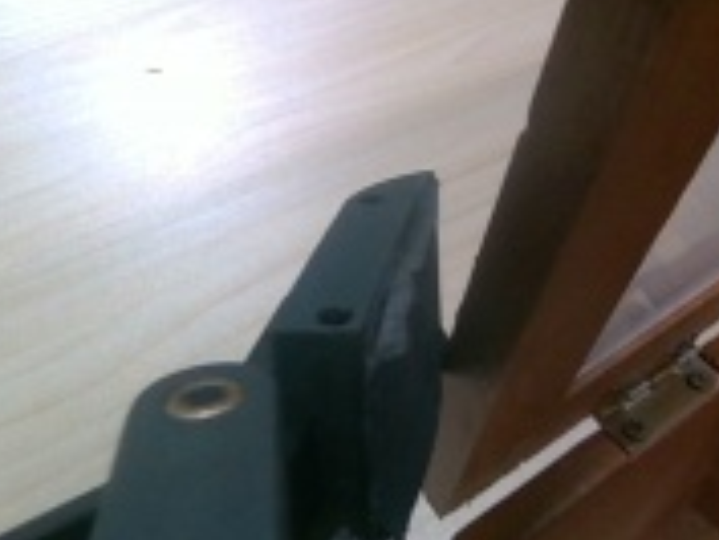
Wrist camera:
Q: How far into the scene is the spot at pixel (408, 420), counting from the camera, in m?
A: about 0.081 m
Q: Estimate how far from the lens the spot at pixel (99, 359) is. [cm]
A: about 21.4 cm
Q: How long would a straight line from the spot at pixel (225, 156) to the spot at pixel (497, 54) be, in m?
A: about 0.106 m
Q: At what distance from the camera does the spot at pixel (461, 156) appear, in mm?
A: about 267 mm
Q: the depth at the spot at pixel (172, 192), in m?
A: about 0.254 m
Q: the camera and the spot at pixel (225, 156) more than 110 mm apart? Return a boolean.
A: true
